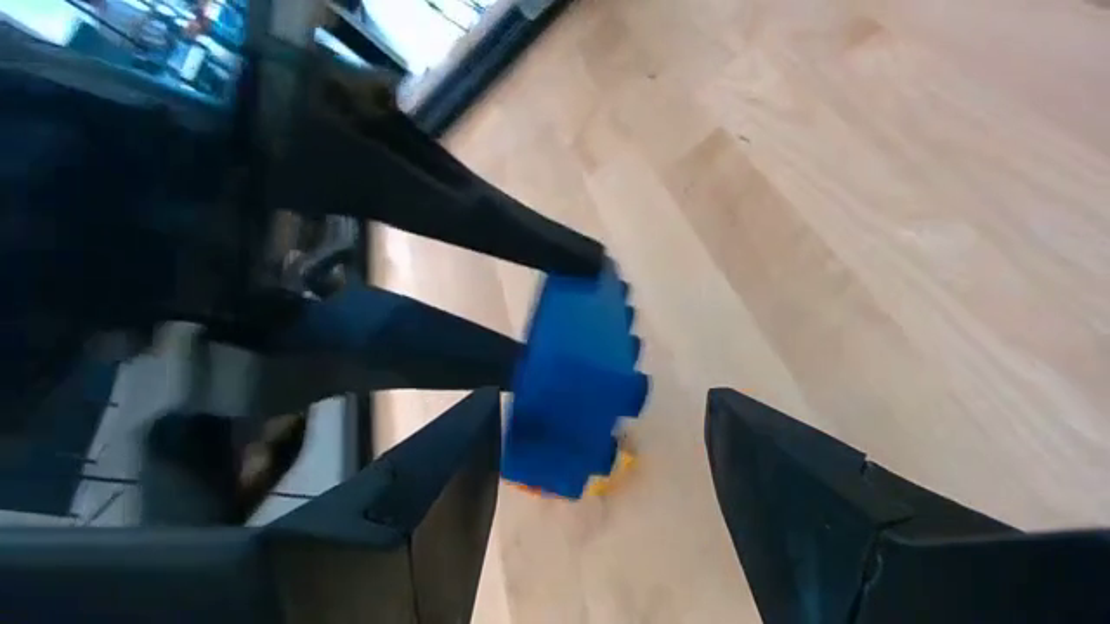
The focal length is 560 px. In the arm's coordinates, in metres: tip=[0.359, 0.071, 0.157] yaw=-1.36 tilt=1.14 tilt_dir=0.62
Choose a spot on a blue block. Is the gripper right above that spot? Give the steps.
Blue block: pixel (580, 383)
Spot straight below the gripper: (611, 415)
Error right in the image ≈ 0.001 m
Error up in the image ≈ 0.003 m
Image right, in the arm's axes = (cos(yaw), sin(yaw)) = (cos(-1.36), sin(-1.36)) = (0.209, -0.978)
Image up, in the arm's axes = (-sin(yaw), cos(yaw)) = (0.978, 0.209)
Move = error right × image right + error up × image up = 0.001 × (0.209, -0.978) + 0.003 × (0.978, 0.209) = (0.003, 0.000) m
Goal = tip + move = (0.359, 0.071) + (0.003, 0.000) = (0.362, 0.071) m
Distance to move = √(0.003² + 0.000²) = 0.003 m
Lined up (within 0.02 m)? 0.003 < 0.02, so yes
